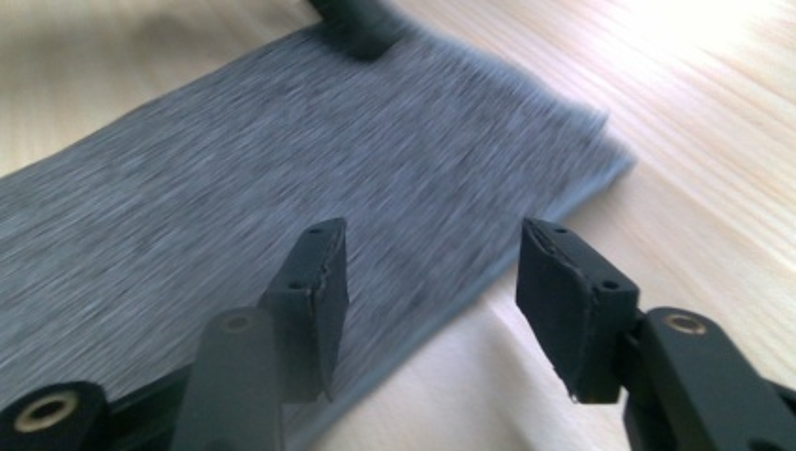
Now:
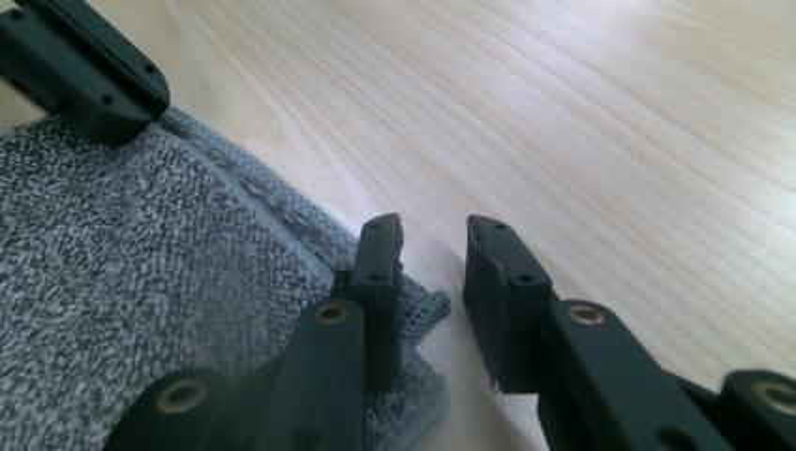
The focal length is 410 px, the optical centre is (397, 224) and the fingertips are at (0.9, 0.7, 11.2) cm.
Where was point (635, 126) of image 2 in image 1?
[752, 101]
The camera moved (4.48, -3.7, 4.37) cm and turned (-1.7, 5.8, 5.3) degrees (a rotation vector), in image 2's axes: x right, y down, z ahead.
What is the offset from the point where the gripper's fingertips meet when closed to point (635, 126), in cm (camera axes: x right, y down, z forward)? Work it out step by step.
Same point in image 1: (752, 101)
Lens distortion: small
Corrected for the turn = (752, 101) rotated by (1.7, -5.8, -5.3) degrees = (676, 69)
Parallax in y = 69 - 126 = -57 px
Pixels from centre = 69 - 224 = -155 px
Depth = (focal length · move down - pixels from centre · move ahead) / parallax = (410 · (-3.7) - (-155) · 4.37) / (-57) = (-1517 - (-677.35)) / (-57) = -839.65 / (-57) = 14.7 cm
Right of the camera = (x - centre x) · depth / focal length = (635 - 397) · 14.7 / 410 = 8.5 cm
Down from the camera = (y - centre y) · depth / focal length = (126 - 224) · 14.7 / 410 = -3.5 cm
From the fingertips = (right, down, depth) - fingertips = (8.5, -3.5, 14.7) - (0.9, 0.7, 11.2) = (7.6, -4.2, 3.5) cm
If I closed now, would that point be between the fingertips? no
